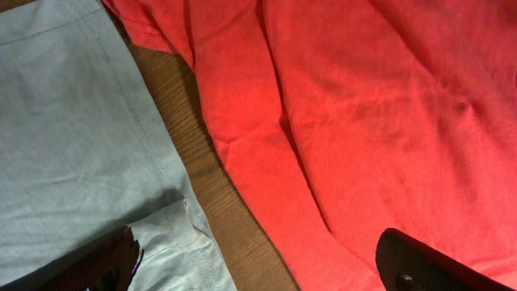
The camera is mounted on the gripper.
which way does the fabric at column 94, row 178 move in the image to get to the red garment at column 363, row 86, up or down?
Up
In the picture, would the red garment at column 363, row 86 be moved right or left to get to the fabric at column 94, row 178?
Left
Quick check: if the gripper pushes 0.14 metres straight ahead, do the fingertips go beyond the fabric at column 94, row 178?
Yep
